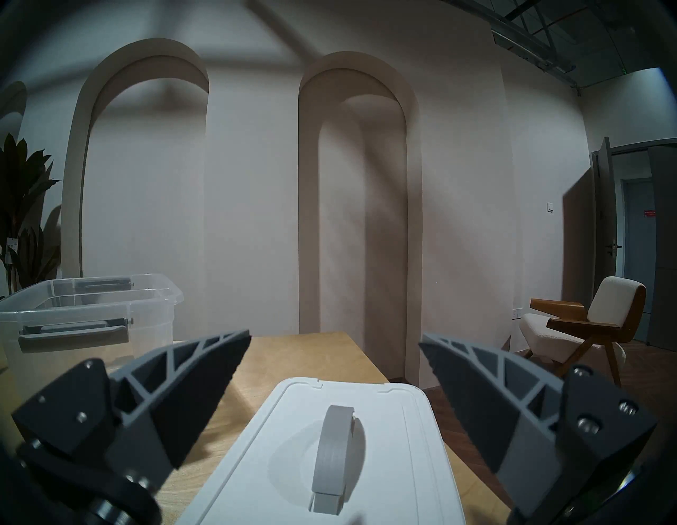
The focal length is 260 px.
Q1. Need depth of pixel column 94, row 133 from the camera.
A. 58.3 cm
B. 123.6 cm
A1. B. 123.6 cm

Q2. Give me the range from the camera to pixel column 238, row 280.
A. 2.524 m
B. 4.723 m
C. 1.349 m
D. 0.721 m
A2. C. 1.349 m

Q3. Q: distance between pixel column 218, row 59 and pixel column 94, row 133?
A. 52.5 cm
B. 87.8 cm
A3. B. 87.8 cm

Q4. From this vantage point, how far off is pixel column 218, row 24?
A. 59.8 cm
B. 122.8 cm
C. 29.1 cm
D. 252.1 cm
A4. B. 122.8 cm

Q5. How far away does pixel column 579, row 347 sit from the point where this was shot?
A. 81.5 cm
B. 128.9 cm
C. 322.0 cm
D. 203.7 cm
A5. B. 128.9 cm

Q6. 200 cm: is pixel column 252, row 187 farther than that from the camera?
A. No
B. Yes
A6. A. No

